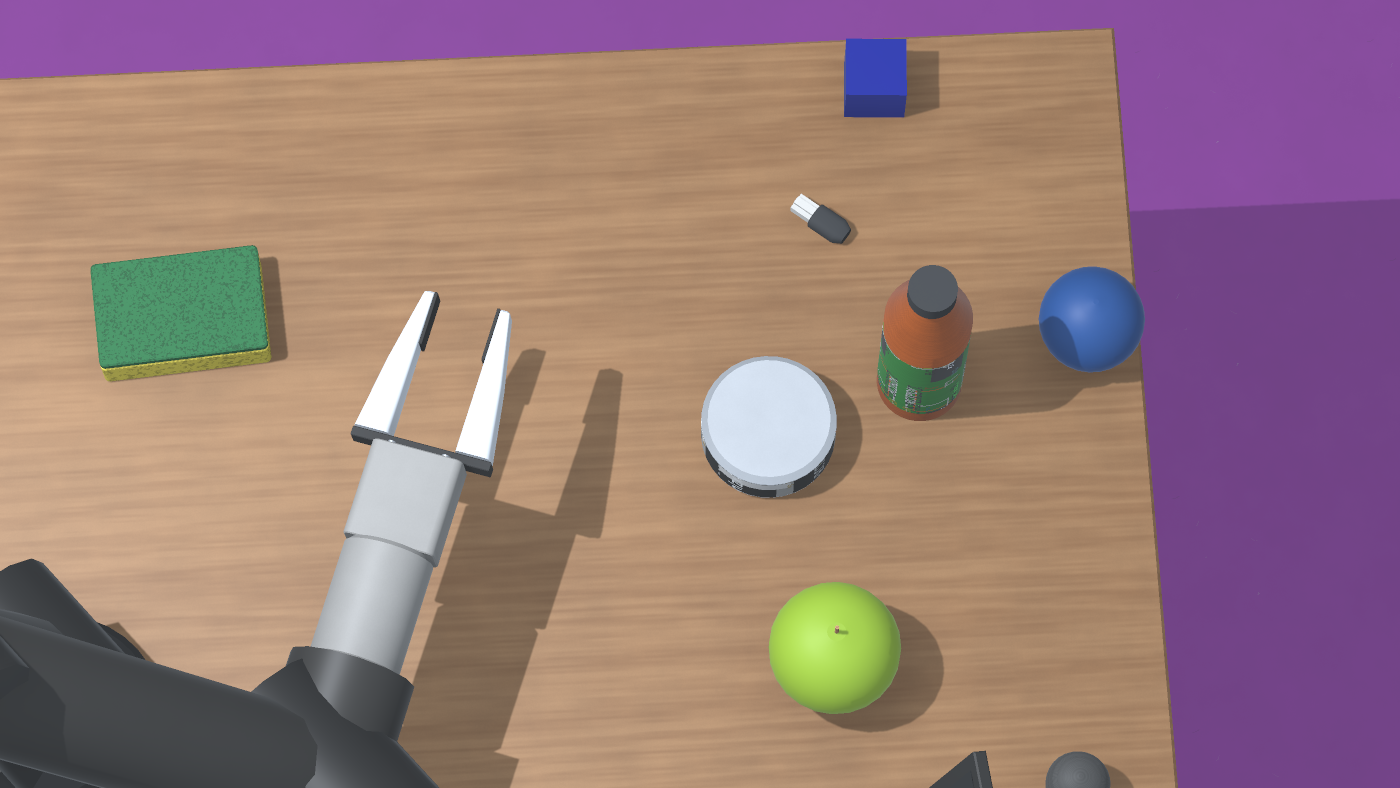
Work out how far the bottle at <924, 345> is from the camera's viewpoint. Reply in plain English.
Seen from the camera, the bottle at <924, 345> lies at a depth of 2.87 m.
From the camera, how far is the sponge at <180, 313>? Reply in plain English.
The distance between the camera and the sponge at <180, 313> comes out to 2.98 m.
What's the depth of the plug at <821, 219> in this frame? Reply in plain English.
In this image, the depth of the plug at <821, 219> is roughly 3.03 m.
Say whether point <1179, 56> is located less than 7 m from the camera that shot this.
yes
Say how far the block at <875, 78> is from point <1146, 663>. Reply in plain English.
The distance from the block at <875, 78> to point <1146, 663> is 0.41 m.
